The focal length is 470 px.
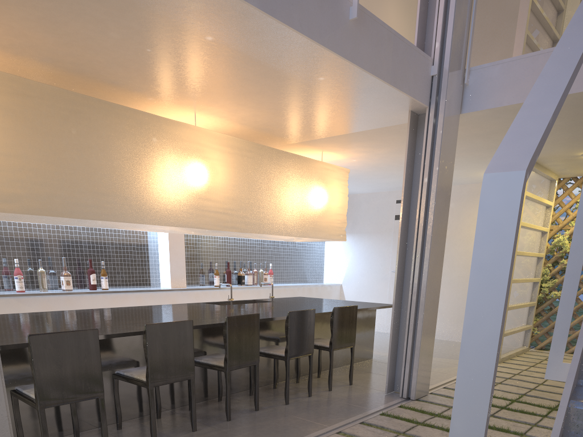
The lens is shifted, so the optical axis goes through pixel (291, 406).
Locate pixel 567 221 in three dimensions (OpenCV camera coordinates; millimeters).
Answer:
(2006, -1347, 3406)

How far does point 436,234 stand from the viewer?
2.03 meters

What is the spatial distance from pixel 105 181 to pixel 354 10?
1.03 m

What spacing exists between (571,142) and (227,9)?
2.01 meters

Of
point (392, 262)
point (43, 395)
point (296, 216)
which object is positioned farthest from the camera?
point (392, 262)

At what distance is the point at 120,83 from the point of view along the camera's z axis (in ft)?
5.64

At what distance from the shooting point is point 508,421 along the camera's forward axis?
1.95m

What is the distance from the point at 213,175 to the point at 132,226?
0.51 meters

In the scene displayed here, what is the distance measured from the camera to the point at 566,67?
32cm

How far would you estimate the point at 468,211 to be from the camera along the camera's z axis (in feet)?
12.1

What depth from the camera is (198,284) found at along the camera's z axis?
11.8 feet

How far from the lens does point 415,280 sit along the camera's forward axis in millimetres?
2084

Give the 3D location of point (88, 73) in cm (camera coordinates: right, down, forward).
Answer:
(-71, -116, 163)

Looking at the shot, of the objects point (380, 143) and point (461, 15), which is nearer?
point (461, 15)

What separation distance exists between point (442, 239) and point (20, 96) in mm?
1671

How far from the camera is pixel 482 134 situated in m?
2.27

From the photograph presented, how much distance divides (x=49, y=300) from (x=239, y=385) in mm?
1239

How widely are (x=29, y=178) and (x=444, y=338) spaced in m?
3.31

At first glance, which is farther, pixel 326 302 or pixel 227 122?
pixel 326 302

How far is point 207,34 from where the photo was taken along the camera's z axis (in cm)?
133

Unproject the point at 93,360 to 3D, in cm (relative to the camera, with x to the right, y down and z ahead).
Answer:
(-59, -14, 139)

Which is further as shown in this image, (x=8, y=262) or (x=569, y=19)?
(x=569, y=19)

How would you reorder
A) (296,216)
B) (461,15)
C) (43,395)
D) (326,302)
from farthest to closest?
(326,302), (296,216), (461,15), (43,395)
